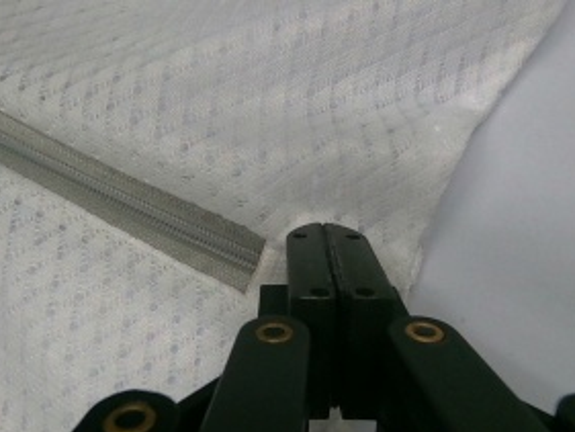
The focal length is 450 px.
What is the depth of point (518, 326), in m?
0.109
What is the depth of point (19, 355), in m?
0.104
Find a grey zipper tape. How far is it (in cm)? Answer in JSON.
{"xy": [76, 189], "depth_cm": 12.9}
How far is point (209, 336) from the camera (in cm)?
10.3
